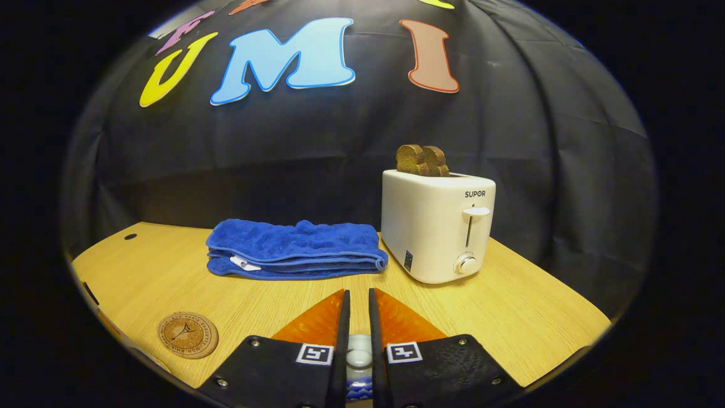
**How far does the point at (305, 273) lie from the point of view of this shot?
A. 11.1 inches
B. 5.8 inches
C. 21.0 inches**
A

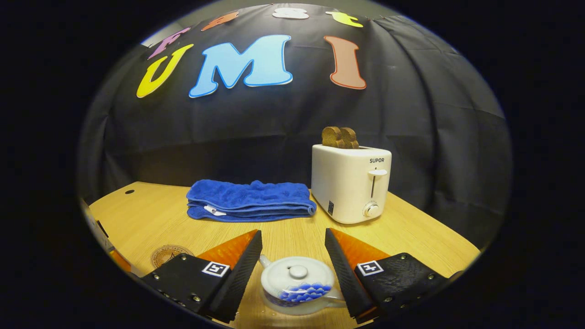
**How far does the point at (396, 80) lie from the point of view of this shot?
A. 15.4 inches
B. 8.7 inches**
A

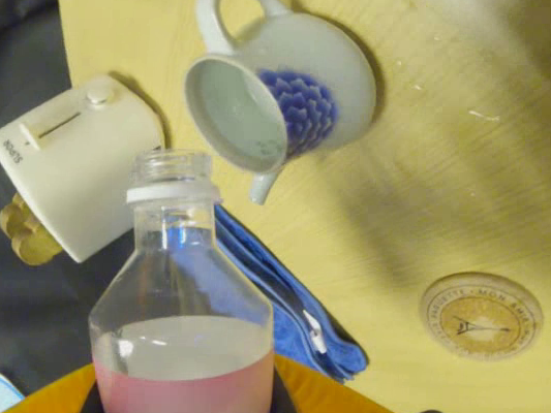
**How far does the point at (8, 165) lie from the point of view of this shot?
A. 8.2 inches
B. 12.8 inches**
A

